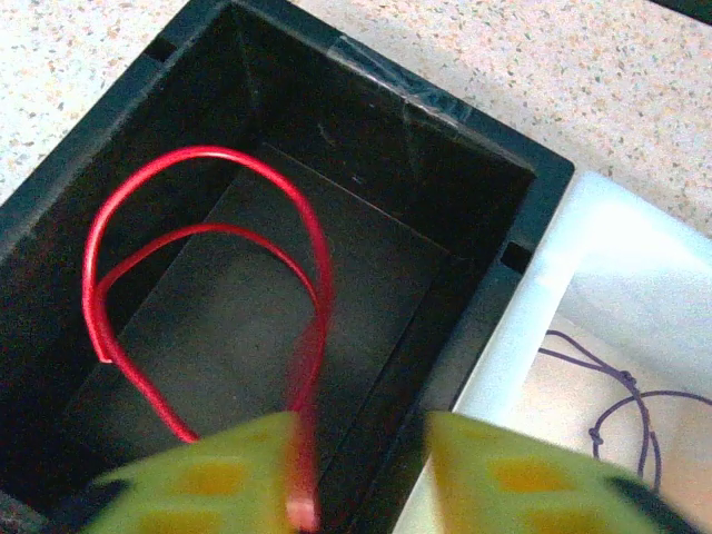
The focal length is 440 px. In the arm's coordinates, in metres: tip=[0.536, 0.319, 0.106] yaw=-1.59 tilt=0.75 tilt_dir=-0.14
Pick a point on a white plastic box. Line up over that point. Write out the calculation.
White plastic box: pixel (619, 273)
Going straight down, the gripper lands at: (342, 418)
Error right in the image ≈ 0.083 m
Error up in the image ≈ 0.044 m
Image right, in the arm's axes = (cos(yaw), sin(yaw)) = (cos(-1.59), sin(-1.59)) = (-0.019, -1.000)
Image up, in the arm's axes = (-sin(yaw), cos(yaw)) = (1.000, -0.019)
Move = error right × image right + error up × image up = 0.083 × (-0.019, -1.000) + 0.044 × (1.000, -0.019) = (0.042, -0.084) m
Goal = tip + move = (0.536, 0.319) + (0.042, -0.084) = (0.578, 0.235) m
Length of the move = √(0.042² + (-0.084)²) = 0.094 m
Lined up before moving (within 0.02 m)? 0.094 ≥ 0.02, so no
